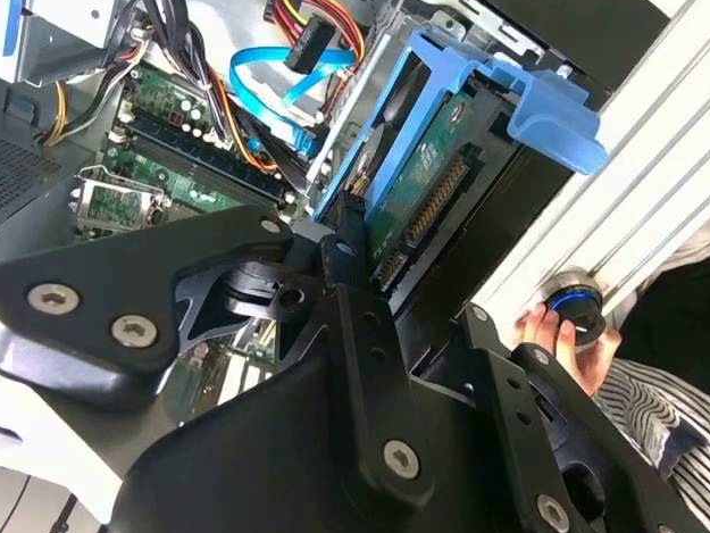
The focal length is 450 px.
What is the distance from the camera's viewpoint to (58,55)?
0.789 feet

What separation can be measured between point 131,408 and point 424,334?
0.078 metres

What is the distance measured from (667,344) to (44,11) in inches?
33.76

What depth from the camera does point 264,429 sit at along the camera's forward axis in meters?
0.066

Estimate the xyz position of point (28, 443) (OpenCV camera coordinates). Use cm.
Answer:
(-4.8, 2.6, 6.6)

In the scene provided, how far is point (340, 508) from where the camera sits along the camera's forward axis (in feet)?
0.199

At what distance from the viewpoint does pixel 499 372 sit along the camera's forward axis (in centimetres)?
9.5

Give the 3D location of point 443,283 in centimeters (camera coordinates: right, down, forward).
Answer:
(2.3, 0.4, 11.9)

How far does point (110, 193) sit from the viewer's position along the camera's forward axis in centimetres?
40.1

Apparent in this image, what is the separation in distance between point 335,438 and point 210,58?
14.48 inches

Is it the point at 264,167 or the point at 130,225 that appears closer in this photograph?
the point at 264,167

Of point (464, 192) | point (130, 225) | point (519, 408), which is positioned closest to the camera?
point (519, 408)

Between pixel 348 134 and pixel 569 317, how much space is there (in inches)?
12.88

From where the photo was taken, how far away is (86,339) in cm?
6.2

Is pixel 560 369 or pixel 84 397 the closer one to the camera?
pixel 84 397

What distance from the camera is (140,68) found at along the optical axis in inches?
13.62

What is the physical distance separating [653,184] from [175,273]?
1.563ft

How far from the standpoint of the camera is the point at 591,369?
485 mm

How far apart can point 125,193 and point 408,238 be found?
0.363 meters

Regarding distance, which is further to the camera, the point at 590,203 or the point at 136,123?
the point at 590,203

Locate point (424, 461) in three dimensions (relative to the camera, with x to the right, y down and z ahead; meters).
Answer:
(0.010, 0.028, 0.065)

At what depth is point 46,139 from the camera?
359 millimetres

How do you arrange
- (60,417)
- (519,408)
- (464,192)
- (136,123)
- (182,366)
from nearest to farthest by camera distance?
(60,417) < (519,408) < (464,192) < (136,123) < (182,366)
